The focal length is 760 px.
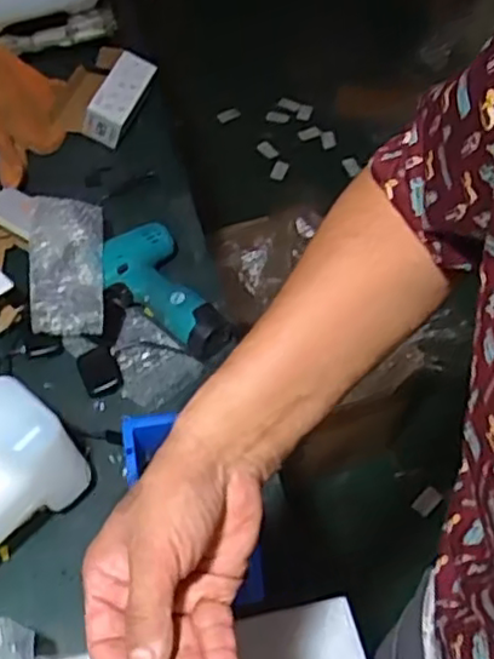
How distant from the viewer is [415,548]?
1536mm

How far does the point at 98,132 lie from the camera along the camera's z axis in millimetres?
1091

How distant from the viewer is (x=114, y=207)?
104.0 cm

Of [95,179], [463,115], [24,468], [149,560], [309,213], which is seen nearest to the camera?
[463,115]

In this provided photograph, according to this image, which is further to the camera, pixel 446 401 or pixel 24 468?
pixel 446 401

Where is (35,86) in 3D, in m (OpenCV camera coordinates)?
(-0.317, -0.364, 1.137)

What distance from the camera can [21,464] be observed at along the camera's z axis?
675 mm

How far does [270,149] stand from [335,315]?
1847 millimetres

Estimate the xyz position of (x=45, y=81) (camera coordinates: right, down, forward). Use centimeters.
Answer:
(-30.7, -37.6, 115.2)

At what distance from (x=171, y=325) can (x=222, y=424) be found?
0.480m

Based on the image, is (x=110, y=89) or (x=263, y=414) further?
(x=110, y=89)

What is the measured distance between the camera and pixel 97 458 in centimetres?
81.0

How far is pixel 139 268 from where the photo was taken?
91.1 cm

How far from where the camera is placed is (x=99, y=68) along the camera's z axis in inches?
45.84

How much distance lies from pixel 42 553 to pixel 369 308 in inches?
18.20

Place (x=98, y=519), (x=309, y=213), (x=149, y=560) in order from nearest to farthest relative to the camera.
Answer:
(x=149, y=560) < (x=98, y=519) < (x=309, y=213)

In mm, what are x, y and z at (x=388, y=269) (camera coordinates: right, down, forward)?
(82, -35, 455)

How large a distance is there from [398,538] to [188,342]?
871 mm

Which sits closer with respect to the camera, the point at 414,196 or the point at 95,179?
the point at 414,196

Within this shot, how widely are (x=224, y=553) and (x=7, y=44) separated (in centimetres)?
97.8

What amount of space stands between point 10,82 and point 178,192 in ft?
1.031

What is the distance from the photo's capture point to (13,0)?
109.9 centimetres

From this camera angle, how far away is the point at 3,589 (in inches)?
28.36
